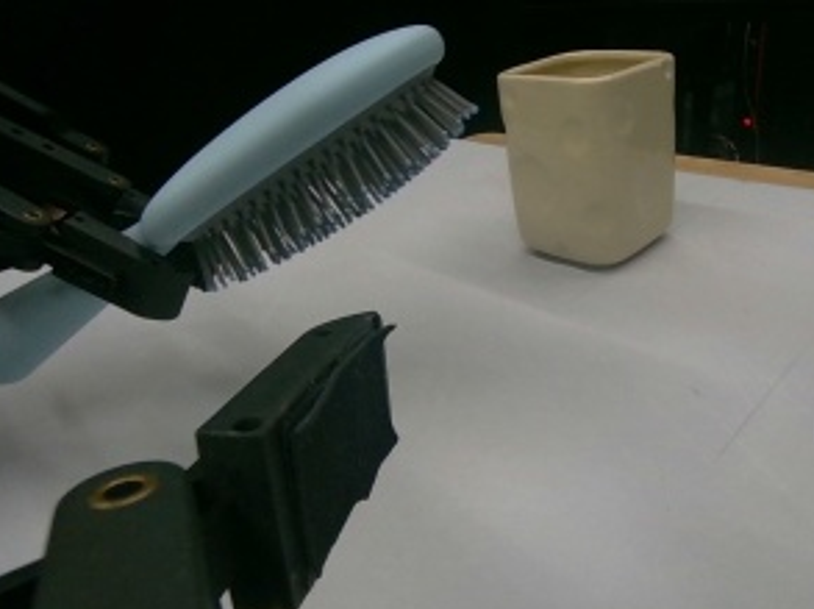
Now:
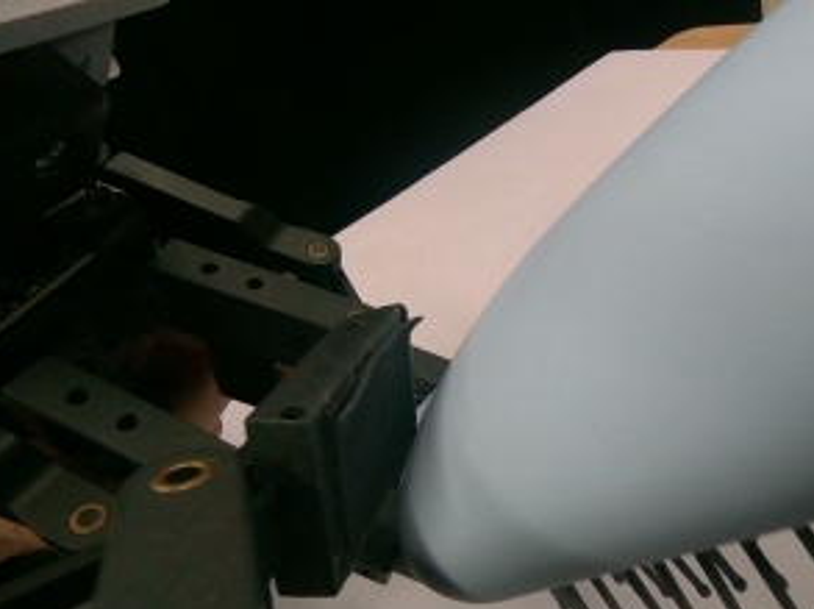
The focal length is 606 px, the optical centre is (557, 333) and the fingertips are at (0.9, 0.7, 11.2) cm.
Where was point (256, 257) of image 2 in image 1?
[51, 137]
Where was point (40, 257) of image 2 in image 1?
out of view
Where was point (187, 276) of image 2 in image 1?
[4, 131]
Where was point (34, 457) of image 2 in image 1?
out of view
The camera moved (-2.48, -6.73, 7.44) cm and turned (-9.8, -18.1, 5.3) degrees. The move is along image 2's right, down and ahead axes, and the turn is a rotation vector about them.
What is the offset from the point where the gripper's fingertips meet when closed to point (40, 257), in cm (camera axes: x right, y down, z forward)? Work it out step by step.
In image 1: out of view, so can't triangulate
Depth: about 11.2 cm
Right of the camera = (x - centre x) * depth / focal length = (40 - 557) * 11.2 / 606 = -9.6 cm
Down from the camera = (y - centre y) * depth / focal length = (257 - 333) * 11.2 / 606 = -1.4 cm
Offset = (right, down, depth) - fingertips = (-9.6, -1.4, 11.2) - (0.9, 0.7, 11.2) = (-10.5, -2.1, 0.0) cm
If I closed now, would that point be between the fingertips? no
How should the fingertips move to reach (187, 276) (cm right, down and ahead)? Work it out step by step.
In image 1: (4, 131)
Lens distortion: small
Corrected for the turn = (4, 131) rotated by (9.8, 18.1, -5.3) degrees = (246, 100)
Disparity in y = 100 - 276 = -176 px
Pixels from centre = 100 - 333 = -233 px
Depth = (focal length * move down - pixels from centre * move ahead) / disparity = (606 * (-6.73) - (-233) * 7.44) / (-176) = (-4078.38 - (-1733.52)) / (-176) = -2344.86 / (-176) = 13.3 cm
Right of the camera = (x - centre x) * depth / focal length = (187 - 557) * 13.3 / 606 = -8.1 cm
Down from the camera = (y - centre y) * depth / focal length = (276 - 333) * 13.3 / 606 = -1.3 cm
Offset = (right, down, depth) - fingertips = (-8.1, -1.3, 13.3) - (0.9, 0.7, 11.2) = (-9.0, -2.0, 2.1) cm
If I closed now, would that point be between the fingertips? no
